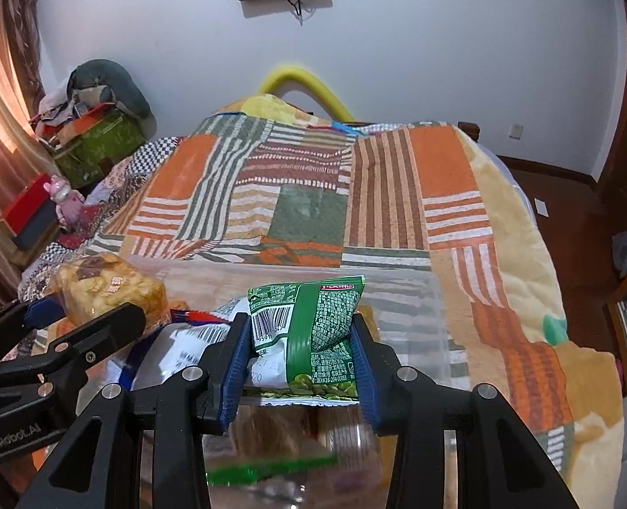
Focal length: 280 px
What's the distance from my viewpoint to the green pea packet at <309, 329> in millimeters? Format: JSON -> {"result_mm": 105}
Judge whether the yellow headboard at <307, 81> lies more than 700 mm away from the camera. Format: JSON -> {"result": true}
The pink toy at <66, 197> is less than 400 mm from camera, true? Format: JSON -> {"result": false}
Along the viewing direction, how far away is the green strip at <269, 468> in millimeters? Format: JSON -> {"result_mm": 103}
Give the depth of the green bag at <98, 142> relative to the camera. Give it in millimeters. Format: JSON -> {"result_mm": 1055}
